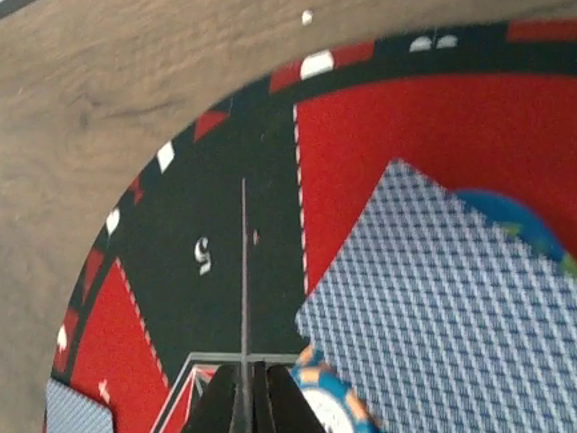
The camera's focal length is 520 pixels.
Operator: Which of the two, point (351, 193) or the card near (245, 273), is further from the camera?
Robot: I think the card near (245, 273).
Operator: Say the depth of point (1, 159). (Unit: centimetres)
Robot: Maybe 41.0 cm.
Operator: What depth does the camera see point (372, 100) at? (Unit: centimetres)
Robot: Approximately 16.5 cm.
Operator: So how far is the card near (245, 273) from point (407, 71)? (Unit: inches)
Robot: Roughly 3.6 in in a straight line.
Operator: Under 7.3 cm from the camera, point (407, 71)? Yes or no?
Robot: No.
